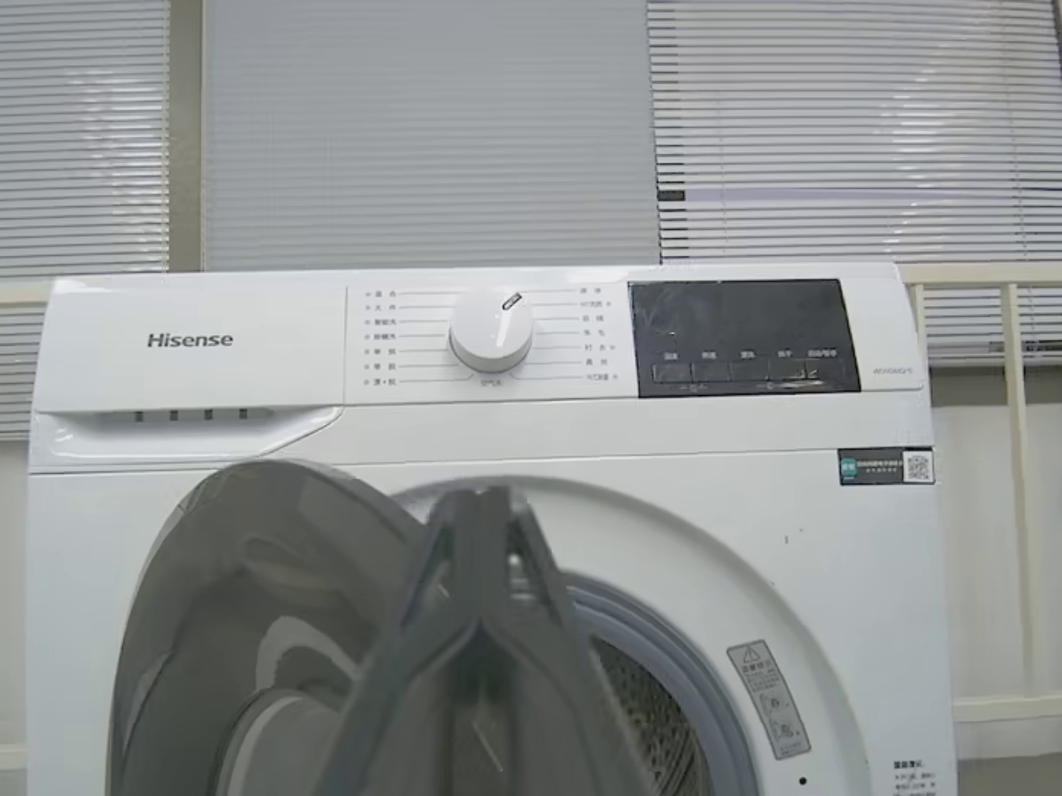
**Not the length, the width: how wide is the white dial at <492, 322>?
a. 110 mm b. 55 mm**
b

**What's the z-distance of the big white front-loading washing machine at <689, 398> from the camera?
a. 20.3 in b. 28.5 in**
a

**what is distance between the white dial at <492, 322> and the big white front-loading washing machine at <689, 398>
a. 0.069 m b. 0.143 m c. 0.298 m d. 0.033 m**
b

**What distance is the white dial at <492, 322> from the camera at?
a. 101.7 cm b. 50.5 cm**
b

